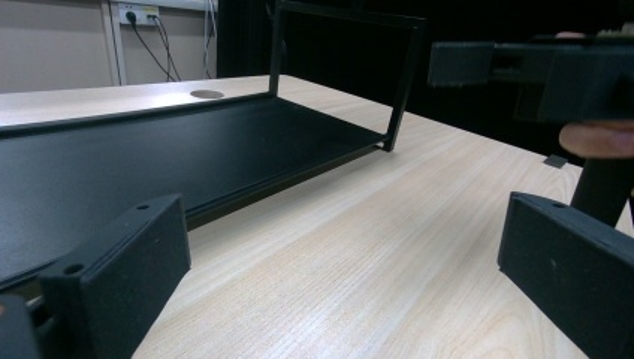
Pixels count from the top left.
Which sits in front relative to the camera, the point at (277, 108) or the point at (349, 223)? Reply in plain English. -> Depth-wise, of the point at (277, 108) and the point at (349, 223), the nearer is the point at (349, 223).
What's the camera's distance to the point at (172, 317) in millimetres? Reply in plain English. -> Seen from the camera, the point at (172, 317) lies at a depth of 131 mm.
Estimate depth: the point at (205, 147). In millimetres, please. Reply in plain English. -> The image puts the point at (205, 147) at a depth of 267 mm.
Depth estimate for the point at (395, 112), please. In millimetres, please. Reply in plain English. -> In camera coordinates, the point at (395, 112) has a depth of 311 mm.
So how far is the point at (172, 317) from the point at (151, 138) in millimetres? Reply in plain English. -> The actual distance between the point at (172, 317) and the point at (151, 138) is close to 182 mm.
